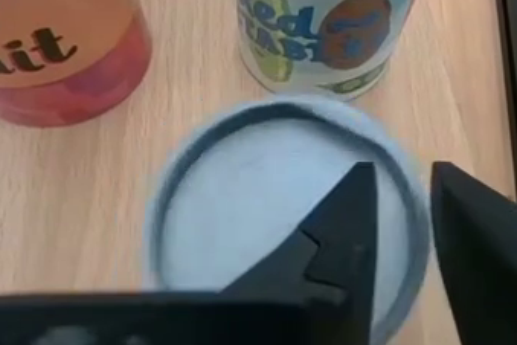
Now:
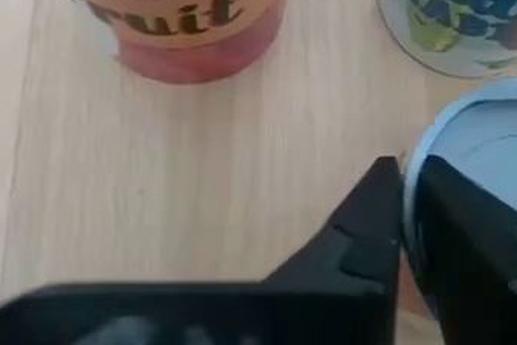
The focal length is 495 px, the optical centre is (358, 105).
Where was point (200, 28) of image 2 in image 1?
[36, 65]
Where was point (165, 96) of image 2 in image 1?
[31, 139]
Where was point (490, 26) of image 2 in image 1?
[306, 48]
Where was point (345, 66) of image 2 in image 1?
[206, 102]
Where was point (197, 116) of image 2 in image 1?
[61, 155]
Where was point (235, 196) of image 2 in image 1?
[92, 225]
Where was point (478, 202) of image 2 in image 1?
on the gripper
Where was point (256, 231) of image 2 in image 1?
[111, 256]
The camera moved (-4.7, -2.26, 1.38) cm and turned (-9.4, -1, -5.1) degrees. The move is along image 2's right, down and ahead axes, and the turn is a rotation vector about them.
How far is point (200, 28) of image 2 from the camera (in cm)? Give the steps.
Same point in image 1: (36, 65)
Lens distortion: small
With the camera's turn undone = (36, 65) rotated by (9.4, 1, 5.1) degrees = (47, -47)
Shift in x = 47 - 200 = -153 px
Pixels from centre = 47 - 358 = -311 px
Depth = (focal length * move right - pixels from centre * move ahead) / shift = (495 * (-4.7) - (-311) * 1.38) / (-153) = (-2326.5 - (-429.18)) / (-153) = -1897.32 / (-153) = 12.4 cm
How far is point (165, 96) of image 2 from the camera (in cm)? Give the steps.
Same point in image 1: (31, 139)
Lens distortion: small
With the camera's turn undone = (31, 139) rotated by (9.4, 1, 5.1) degrees = (43, 29)
Shift in x = 43 - 165 = -122 px
Pixels from centre = 43 - 358 = -315 px
Depth = (focal length * move right - pixels from centre * move ahead) / shift = (495 * (-4.7) - (-315) * 1.38) / (-122) = (-2326.5 - (-434.7)) / (-122) = -1891.8 / (-122) = 15.5 cm
